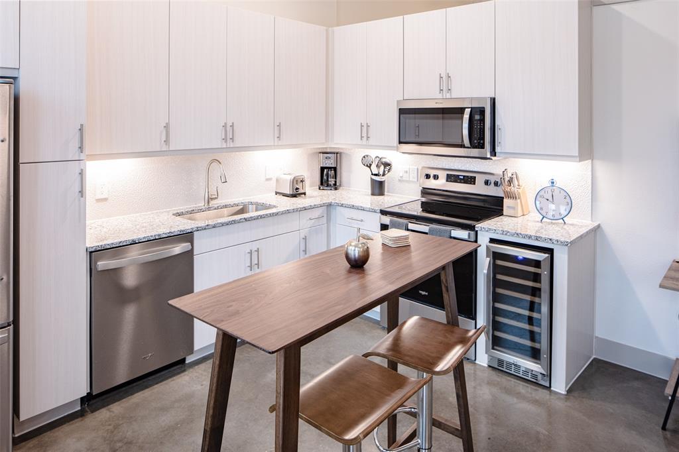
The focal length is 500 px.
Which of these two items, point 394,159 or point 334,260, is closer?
point 334,260

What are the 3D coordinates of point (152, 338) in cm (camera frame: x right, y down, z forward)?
(-112, 67, 299)

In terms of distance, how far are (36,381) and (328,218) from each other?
2350mm

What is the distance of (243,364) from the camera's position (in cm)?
329

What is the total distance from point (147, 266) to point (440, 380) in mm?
1882

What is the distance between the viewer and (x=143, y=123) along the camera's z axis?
3.10 metres

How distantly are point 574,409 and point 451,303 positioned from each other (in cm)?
119

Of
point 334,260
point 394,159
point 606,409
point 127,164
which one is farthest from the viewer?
point 394,159

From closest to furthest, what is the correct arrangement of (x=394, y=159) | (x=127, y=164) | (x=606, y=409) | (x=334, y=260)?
(x=334, y=260)
(x=606, y=409)
(x=127, y=164)
(x=394, y=159)

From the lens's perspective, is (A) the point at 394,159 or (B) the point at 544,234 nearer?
(B) the point at 544,234

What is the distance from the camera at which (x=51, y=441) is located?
2.47 m

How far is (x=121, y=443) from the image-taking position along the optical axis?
2.47m

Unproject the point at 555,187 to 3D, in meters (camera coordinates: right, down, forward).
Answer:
(1.40, -0.25, 3.24)

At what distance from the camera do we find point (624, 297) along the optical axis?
129 inches

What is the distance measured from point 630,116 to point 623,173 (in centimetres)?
35

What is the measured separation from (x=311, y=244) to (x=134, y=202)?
1357mm

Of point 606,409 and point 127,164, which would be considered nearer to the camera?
point 606,409

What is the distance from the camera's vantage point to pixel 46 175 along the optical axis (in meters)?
2.42

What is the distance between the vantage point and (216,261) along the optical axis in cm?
331

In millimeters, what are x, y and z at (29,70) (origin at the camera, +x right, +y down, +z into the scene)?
(-1434, -719, 2316)

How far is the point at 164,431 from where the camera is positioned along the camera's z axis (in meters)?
2.58

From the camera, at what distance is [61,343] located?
2572 millimetres

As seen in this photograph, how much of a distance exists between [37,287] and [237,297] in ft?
4.42
